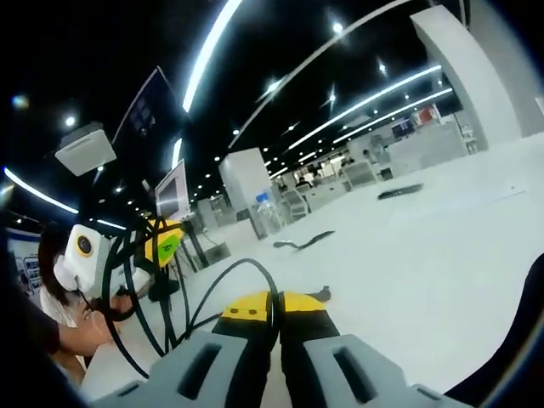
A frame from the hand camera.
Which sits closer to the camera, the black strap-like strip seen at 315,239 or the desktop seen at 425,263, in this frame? Closer: the desktop
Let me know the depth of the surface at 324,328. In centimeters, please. The surface at 324,328 sits about 6.0 cm away.
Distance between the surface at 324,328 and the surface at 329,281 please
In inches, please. Just about 6.1 in.
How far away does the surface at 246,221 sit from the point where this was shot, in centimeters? I'd say 213.6 cm.
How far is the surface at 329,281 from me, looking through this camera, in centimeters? 20.2 cm from the camera.
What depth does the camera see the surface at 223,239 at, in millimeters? The surface at 223,239 sits about 1971 mm away.
